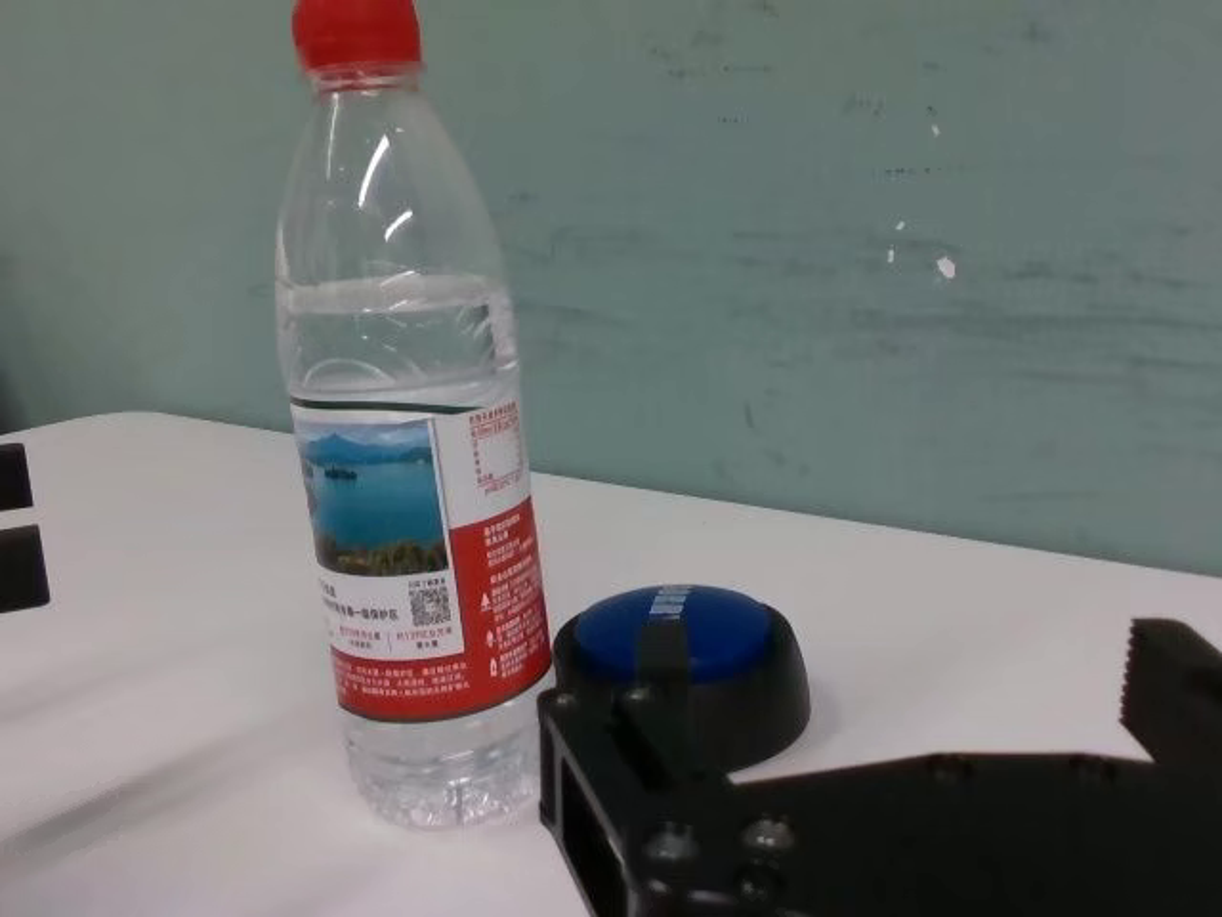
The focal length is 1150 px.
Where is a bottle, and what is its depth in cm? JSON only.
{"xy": [392, 300], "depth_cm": 29.1}
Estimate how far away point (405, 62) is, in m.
0.30
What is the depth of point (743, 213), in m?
0.56
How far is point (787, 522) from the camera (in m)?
0.57
